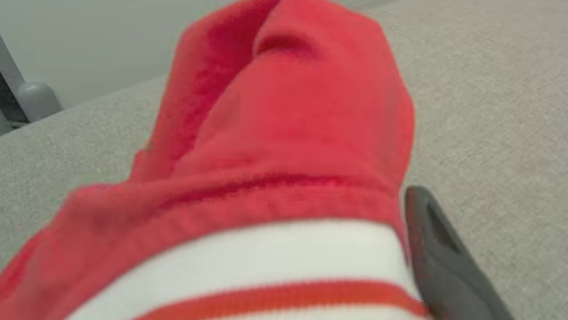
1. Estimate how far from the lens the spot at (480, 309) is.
6.3cm.
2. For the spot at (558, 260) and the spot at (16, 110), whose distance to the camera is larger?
The spot at (16, 110).
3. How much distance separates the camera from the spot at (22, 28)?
48.0cm.
